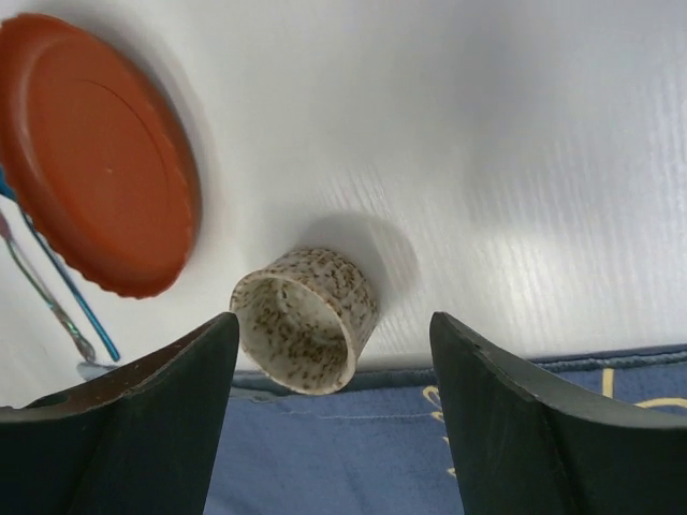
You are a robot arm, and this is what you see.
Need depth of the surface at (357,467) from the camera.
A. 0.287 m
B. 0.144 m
A

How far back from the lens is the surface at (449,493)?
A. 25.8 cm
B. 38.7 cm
A

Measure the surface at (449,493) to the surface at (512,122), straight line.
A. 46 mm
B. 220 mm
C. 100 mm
B

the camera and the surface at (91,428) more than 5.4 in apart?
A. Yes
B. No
B

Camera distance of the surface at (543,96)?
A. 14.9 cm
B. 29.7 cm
A

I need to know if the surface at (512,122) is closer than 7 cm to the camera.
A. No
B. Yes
A

